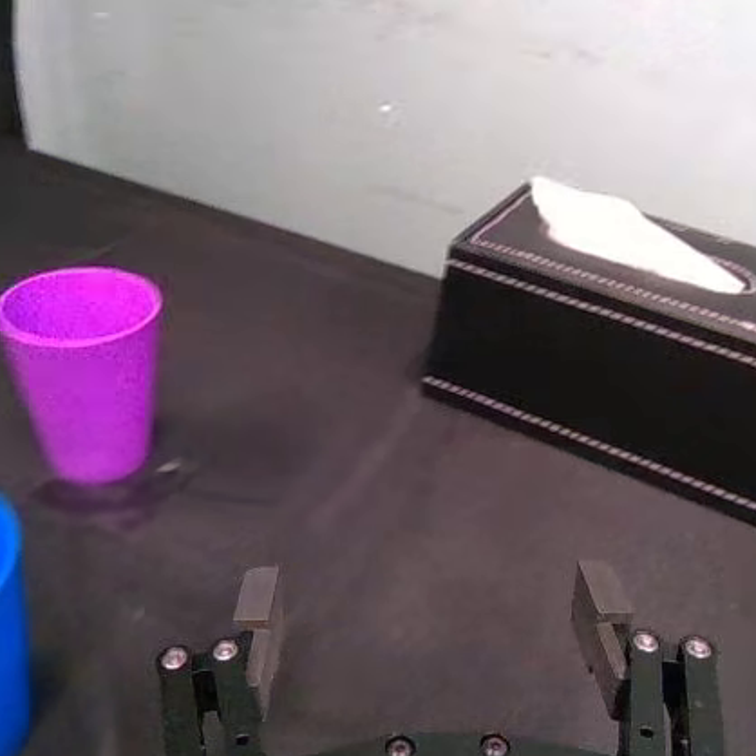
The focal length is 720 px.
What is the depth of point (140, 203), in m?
0.583
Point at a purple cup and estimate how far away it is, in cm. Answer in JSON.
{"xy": [76, 326], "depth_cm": 33.0}
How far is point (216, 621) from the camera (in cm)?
27.2
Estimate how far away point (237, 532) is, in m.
0.311
